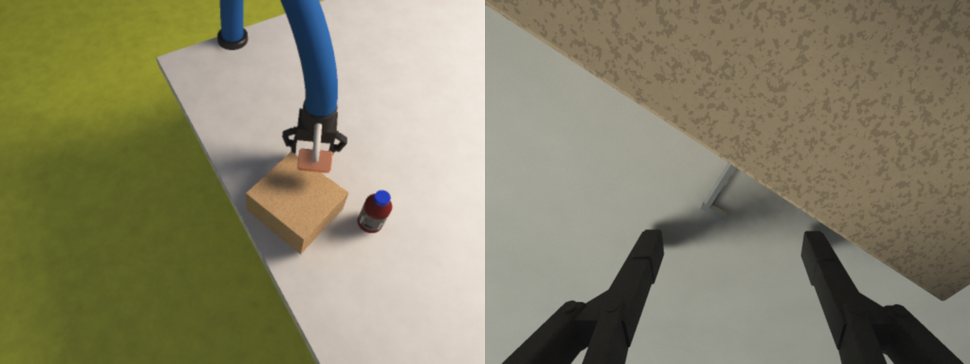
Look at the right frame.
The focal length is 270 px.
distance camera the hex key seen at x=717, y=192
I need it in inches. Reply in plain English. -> In camera coordinates, the hex key seen at x=717, y=192 has a depth of 5.1 in.
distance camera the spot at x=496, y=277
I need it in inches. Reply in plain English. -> In camera coordinates, the spot at x=496, y=277 has a depth of 6.4 in.
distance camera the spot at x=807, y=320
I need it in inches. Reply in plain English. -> In camera coordinates, the spot at x=807, y=320 has a depth of 7.0 in.
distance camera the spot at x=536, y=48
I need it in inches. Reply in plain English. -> In camera coordinates, the spot at x=536, y=48 has a depth of 4.2 in.
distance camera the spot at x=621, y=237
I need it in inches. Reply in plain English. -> In camera coordinates, the spot at x=621, y=237 has a depth of 5.9 in.
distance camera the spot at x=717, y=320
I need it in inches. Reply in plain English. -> In camera coordinates, the spot at x=717, y=320 has a depth of 7.0 in.
